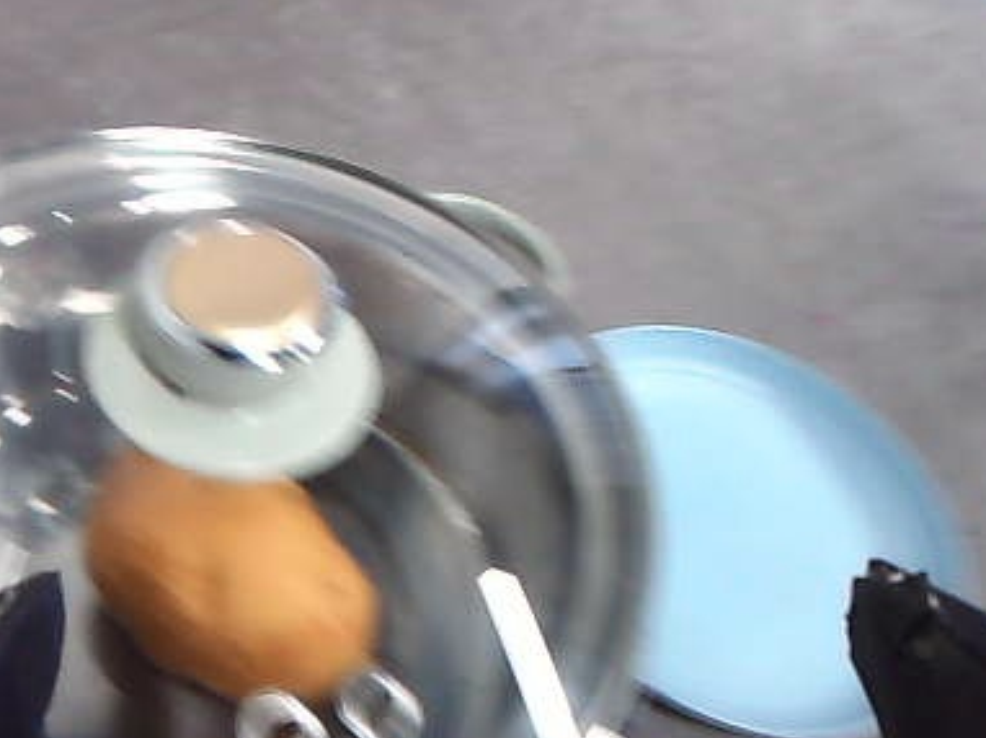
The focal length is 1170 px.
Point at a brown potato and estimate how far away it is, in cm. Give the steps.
Position in the image: (231, 576)
Edge pixels: (87, 557), (381, 614)
Size in pixels = √((381 − 87)² + (614 − 557)²) = 299 px
Real size ≈ 9.1 cm
Depth = focal length × real size ÷ size in pixels = 1170 × 9.1 ÷ 299 = 35.6 cm
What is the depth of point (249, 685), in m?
0.348
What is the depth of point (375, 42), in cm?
69.2
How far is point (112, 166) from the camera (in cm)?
37.4
